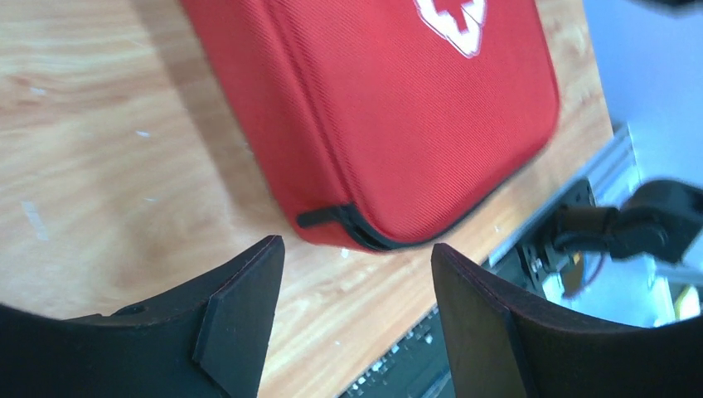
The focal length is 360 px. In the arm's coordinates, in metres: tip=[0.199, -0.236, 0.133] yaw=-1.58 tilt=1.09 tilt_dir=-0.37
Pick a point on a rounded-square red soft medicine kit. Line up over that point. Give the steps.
Rounded-square red soft medicine kit: at (391, 94)
Spot straight below the gripper: (259, 242)
Gap right in the image ≈ 0.036 m
Gap up in the image ≈ 0.082 m
Image right, in the arm's axes = (cos(yaw), sin(yaw)) = (cos(-1.58), sin(-1.58)) = (-0.009, -1.000)
Image up, in the arm's axes = (-sin(yaw), cos(yaw)) = (1.000, -0.009)
Move = gap right × image right + gap up × image up = 0.036 × (-0.009, -1.000) + 0.082 × (1.000, -0.009) = (0.082, -0.037) m
New position = tip + move = (0.199, -0.236) + (0.082, -0.037) = (0.281, -0.273) m
Distance to move = √(0.082² + (-0.037)²) = 0.090 m
Lined up already (within 0.02 m)? 0.090 ≥ 0.02, so no
